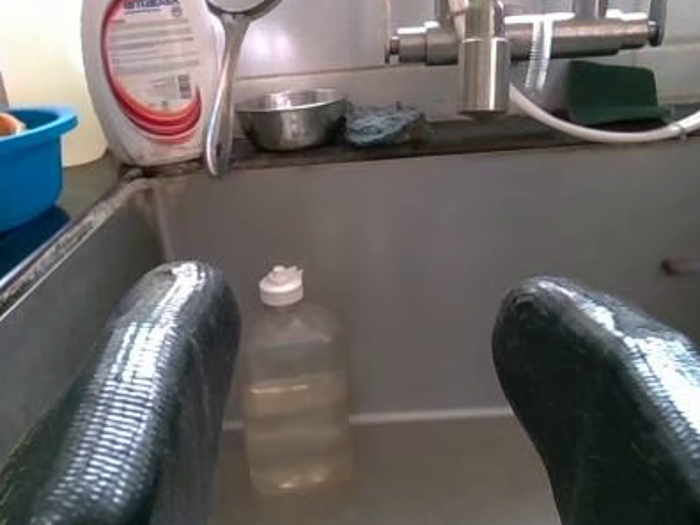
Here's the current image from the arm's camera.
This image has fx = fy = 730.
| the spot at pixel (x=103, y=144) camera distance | 0.526m |
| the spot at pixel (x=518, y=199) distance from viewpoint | 0.516m |
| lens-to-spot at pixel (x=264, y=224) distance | 0.526m |
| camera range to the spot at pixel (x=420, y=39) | 0.491m |
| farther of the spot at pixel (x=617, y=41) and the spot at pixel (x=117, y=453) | the spot at pixel (x=617, y=41) |
